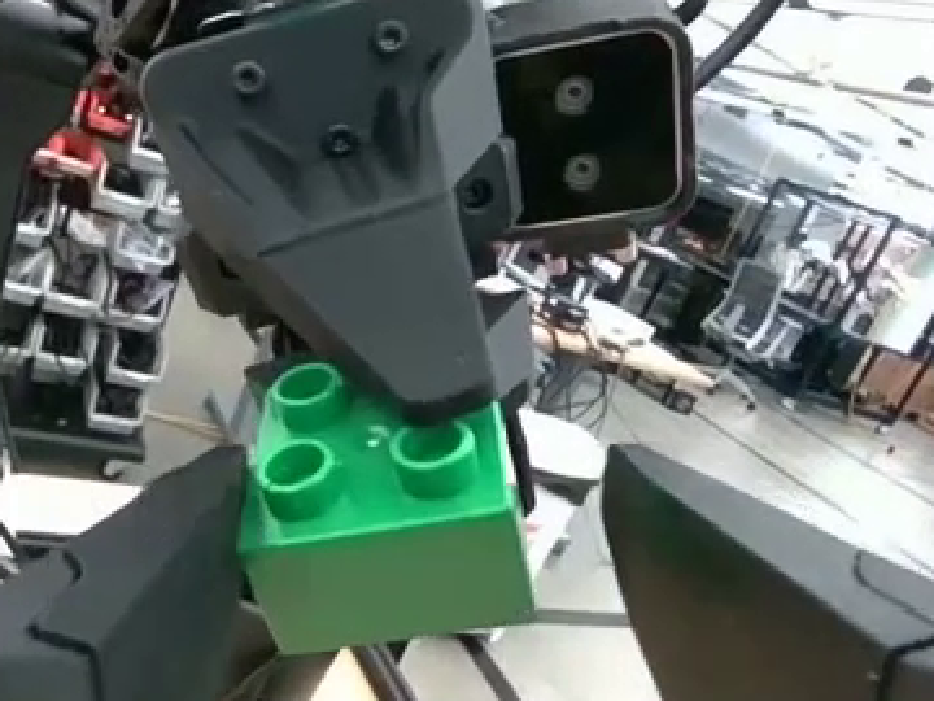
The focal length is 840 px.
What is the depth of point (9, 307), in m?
2.181
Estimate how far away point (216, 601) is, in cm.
8.9
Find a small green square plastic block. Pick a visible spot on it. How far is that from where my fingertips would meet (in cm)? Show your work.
Where the fingertips would meet: pixel (425, 478), depth: about 10.9 cm
Small green square plastic block: pixel (382, 533), depth: about 9.3 cm
Ahead = object depth - fingertip depth = 9.3 - 10.9 = -1.6 cm
Right of the fingertips: about -0.6 cm
Down from the fingertips: about 0.3 cm
Total distance = sqrt(ahead^2 + right^2 + down^2) = sqrt((-1.6)^2 + (-0.6)^2 + 0.3^2) = 1.7 cm
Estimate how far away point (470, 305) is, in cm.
10.8
